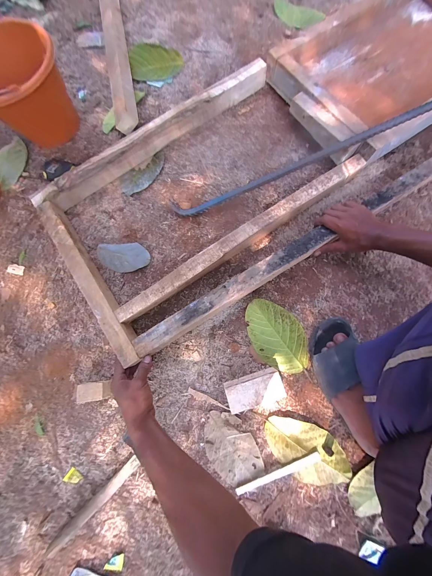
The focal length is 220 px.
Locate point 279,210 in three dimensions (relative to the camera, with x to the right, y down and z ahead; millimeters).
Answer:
(148, -181, 508)

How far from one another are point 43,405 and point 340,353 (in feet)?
2.176

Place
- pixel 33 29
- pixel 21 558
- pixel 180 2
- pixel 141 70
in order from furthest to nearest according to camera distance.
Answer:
1. pixel 180 2
2. pixel 141 70
3. pixel 33 29
4. pixel 21 558

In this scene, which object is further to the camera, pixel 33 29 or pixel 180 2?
pixel 180 2

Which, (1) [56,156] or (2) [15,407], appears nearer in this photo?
(2) [15,407]

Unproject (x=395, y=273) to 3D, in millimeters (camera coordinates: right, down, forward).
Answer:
(439, -36, 531)

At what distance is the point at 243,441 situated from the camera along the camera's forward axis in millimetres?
472

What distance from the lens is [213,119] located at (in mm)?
630

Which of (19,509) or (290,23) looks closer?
(19,509)

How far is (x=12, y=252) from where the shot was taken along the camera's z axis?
1.881ft

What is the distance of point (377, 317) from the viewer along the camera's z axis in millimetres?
513

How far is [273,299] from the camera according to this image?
52.7 cm

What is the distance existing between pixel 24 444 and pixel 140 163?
2.415ft

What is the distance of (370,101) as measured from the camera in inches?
23.74

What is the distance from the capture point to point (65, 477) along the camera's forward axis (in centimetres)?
45.9

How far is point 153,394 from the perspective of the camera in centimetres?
49.2

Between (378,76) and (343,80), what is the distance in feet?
0.319

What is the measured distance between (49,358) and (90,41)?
0.987m

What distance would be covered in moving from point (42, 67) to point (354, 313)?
0.975 m

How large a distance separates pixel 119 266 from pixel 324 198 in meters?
0.562

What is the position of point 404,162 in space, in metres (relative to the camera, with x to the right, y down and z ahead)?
(0.516, -0.344, 0.595)

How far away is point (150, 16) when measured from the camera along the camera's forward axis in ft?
2.375

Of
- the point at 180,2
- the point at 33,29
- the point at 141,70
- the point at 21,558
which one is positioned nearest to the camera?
the point at 21,558
